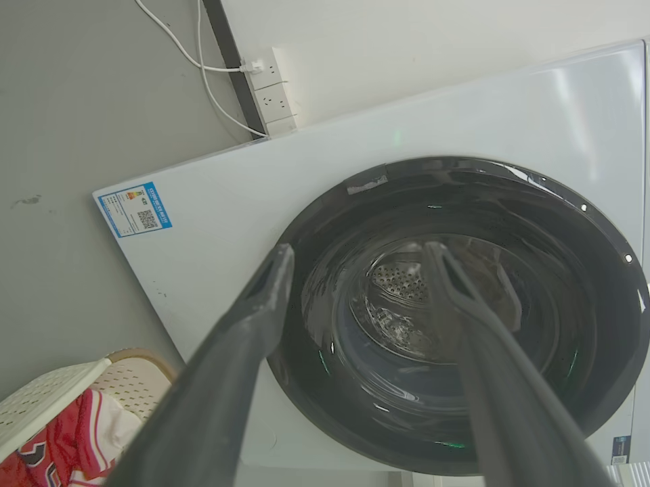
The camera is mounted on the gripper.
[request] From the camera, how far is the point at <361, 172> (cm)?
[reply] 38.2 centimetres
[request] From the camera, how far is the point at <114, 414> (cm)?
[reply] 47.6 centimetres
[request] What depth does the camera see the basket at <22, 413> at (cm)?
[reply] 35.7 centimetres
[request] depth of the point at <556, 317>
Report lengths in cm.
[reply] 38.1 centimetres
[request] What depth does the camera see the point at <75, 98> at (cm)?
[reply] 55.5 centimetres
